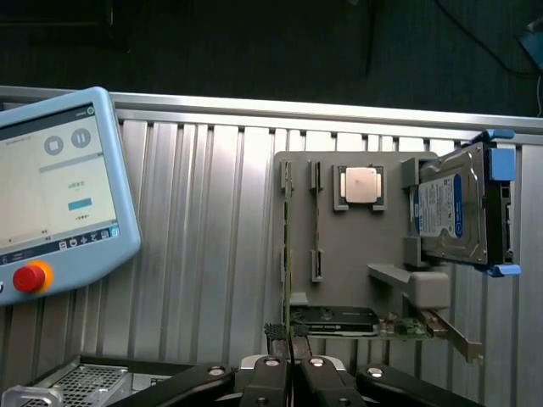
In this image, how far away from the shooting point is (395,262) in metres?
0.41

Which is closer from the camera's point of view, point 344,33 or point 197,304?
point 197,304

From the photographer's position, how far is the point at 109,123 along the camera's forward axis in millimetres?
393

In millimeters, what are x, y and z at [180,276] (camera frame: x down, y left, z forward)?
(87, 114, 419)

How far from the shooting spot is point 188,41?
1.32m

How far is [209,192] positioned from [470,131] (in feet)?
1.14

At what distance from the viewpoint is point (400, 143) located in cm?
42.9

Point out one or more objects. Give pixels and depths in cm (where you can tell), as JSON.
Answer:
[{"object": "grey parts holder", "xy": [340, 254], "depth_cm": 41.2}, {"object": "graphics card", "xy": [340, 320], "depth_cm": 34.2}, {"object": "teach pendant", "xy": [59, 186], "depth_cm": 39.3}, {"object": "silver processor", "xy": [359, 185], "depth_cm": 40.5}, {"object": "blue-labelled hard drive", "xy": [450, 213], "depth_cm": 31.8}, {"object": "ram", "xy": [288, 242]}]

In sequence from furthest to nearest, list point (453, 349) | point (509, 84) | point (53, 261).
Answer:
point (509, 84) → point (453, 349) → point (53, 261)

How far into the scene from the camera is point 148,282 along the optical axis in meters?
0.42

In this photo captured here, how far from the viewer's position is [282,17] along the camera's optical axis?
133.5 centimetres

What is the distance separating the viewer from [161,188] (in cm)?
42.8

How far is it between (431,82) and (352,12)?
1.398 ft

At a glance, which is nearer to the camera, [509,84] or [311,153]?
[311,153]

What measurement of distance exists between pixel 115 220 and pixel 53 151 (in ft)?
0.38

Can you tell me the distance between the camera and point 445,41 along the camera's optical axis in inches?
52.47

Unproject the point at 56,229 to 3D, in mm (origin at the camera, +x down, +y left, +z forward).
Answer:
(26, 252, 389)

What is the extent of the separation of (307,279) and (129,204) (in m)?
0.23
